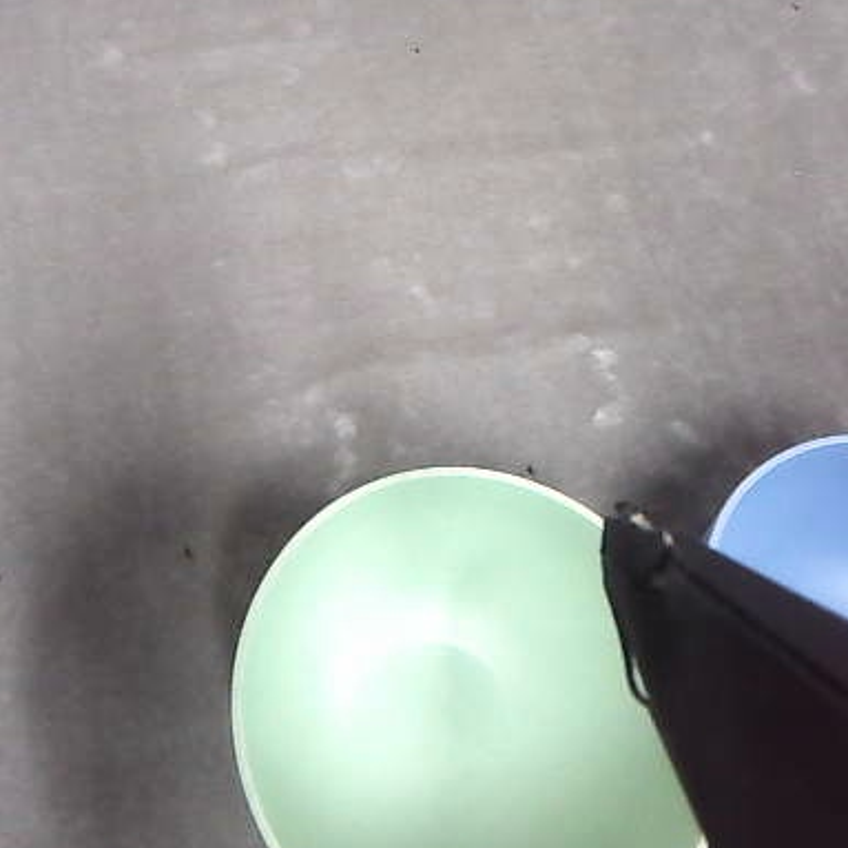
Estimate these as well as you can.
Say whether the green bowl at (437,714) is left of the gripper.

No

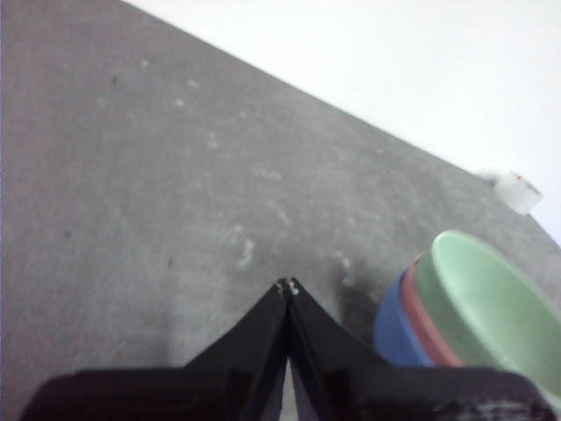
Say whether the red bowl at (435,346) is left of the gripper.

No

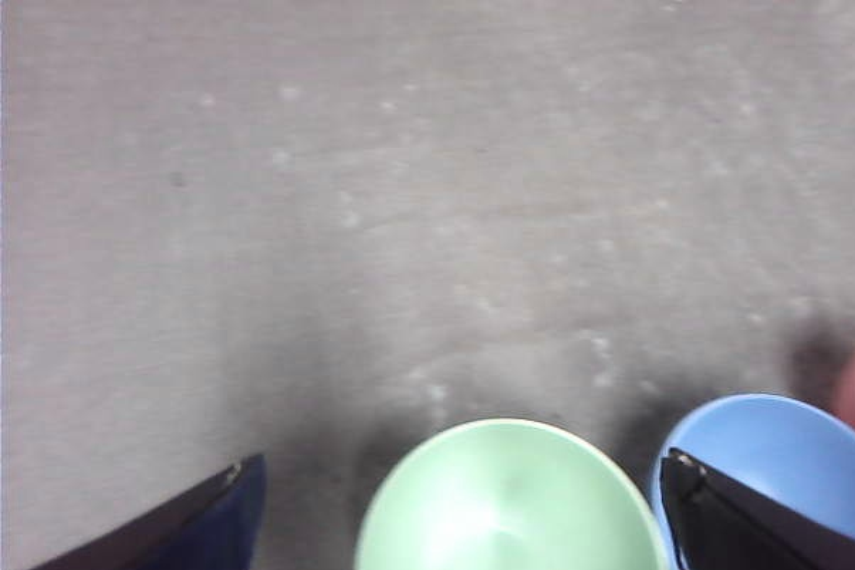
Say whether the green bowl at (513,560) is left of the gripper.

No

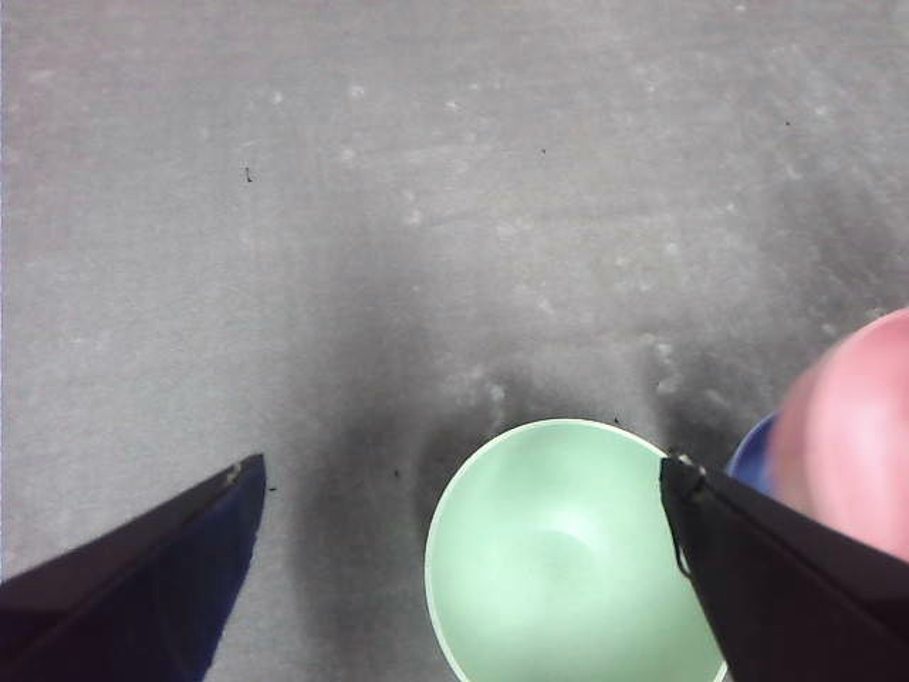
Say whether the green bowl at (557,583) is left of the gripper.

No

